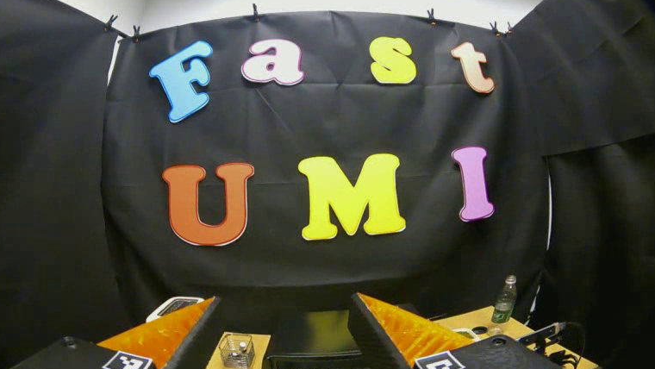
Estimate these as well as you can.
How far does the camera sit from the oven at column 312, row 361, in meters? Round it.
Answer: 0.36 m
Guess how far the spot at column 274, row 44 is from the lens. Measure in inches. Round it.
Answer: 34 in
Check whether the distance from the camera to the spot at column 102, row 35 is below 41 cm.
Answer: Nope
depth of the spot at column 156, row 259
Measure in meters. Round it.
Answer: 0.72 m
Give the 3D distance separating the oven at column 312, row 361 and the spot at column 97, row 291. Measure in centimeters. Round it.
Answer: 72 cm
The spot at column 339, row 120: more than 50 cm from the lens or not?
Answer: Yep
